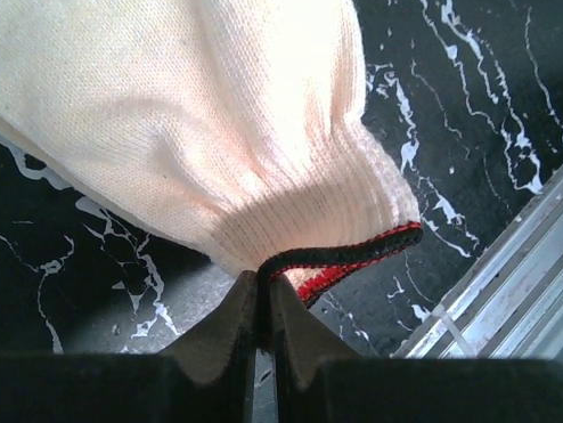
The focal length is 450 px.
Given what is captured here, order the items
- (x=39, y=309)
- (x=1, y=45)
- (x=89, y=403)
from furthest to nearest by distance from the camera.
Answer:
(x=39, y=309) > (x=1, y=45) > (x=89, y=403)

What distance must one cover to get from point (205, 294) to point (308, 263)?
0.068 metres

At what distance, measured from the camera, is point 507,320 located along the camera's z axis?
10.61 inches

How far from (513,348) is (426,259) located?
3.72 inches

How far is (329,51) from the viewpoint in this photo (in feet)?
0.535

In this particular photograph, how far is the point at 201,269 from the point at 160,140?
64 mm

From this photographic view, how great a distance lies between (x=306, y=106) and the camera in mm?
153

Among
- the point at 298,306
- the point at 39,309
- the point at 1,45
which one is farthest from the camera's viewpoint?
the point at 39,309

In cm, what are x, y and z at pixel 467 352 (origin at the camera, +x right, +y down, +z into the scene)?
(10.8, 8.2, 25.8)

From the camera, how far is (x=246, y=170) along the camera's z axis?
0.151 metres

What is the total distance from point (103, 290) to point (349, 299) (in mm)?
114

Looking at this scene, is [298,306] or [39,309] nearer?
[298,306]

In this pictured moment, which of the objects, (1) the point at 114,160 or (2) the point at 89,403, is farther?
(1) the point at 114,160

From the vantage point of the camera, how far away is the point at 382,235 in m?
0.138

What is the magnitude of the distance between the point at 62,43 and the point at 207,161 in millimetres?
57

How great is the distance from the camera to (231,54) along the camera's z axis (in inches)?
5.64

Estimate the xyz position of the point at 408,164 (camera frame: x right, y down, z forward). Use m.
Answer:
(0.063, -0.023, 0.227)

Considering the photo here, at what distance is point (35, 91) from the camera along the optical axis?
138mm

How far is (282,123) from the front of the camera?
0.148 m

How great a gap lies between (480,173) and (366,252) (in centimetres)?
14.5

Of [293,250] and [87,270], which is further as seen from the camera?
[87,270]

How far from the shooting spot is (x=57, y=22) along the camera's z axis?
5.33 inches

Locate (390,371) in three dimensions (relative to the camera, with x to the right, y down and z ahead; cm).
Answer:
(0.8, 1.2, 3.3)
